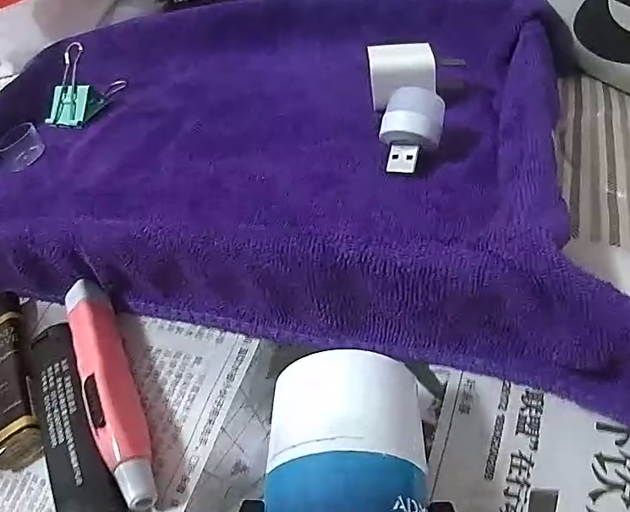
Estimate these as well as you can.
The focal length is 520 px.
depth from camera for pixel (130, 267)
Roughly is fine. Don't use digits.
six inches

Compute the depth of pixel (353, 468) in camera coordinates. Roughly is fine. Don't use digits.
four inches

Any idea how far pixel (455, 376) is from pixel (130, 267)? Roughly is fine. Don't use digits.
four inches

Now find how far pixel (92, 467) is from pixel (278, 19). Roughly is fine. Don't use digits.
ten inches

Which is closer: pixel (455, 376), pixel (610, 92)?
pixel (455, 376)

